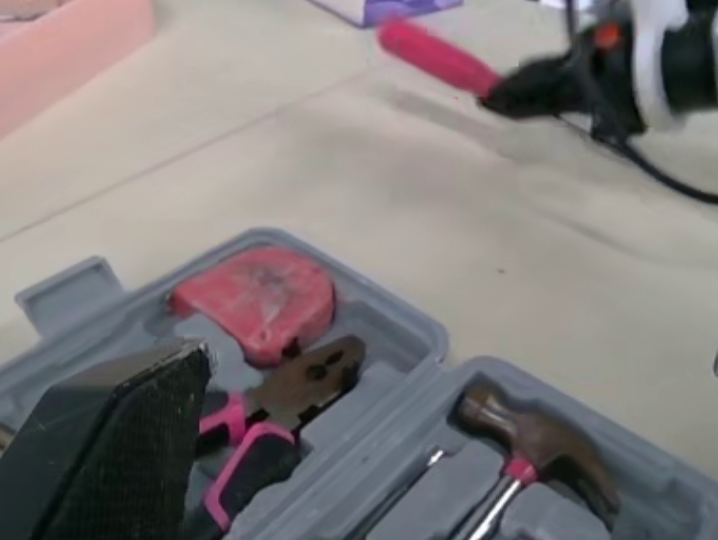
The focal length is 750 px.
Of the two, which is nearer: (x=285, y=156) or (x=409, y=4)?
(x=285, y=156)

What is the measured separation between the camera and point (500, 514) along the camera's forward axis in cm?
25.3

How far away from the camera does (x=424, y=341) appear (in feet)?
1.039

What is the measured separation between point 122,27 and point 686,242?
15.29 inches

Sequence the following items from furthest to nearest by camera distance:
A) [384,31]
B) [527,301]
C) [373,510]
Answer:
[384,31] > [527,301] > [373,510]

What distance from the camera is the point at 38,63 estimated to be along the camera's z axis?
1.477 ft

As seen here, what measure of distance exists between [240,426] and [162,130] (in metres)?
0.248

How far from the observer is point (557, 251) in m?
0.394

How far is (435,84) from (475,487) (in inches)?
13.95

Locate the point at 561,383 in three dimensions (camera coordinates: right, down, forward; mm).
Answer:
(88, 50, 320)

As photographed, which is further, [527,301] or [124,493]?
[527,301]

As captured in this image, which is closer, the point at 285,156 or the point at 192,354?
the point at 192,354

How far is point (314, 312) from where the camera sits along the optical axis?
0.319m

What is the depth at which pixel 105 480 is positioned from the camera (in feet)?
0.227

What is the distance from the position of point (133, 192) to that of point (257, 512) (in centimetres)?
21.9

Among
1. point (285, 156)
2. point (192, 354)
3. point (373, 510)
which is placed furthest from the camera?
point (285, 156)

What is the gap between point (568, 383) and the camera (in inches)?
12.61

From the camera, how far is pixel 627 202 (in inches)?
17.31

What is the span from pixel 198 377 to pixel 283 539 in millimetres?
155

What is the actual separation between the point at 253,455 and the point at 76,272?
0.359 feet

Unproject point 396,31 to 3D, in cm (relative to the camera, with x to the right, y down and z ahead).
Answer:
(2.7, -17.3, 55.0)

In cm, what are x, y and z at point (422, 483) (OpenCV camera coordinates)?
(2.2, 7.6, 25.9)

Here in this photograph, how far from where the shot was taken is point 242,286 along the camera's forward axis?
1.072 ft
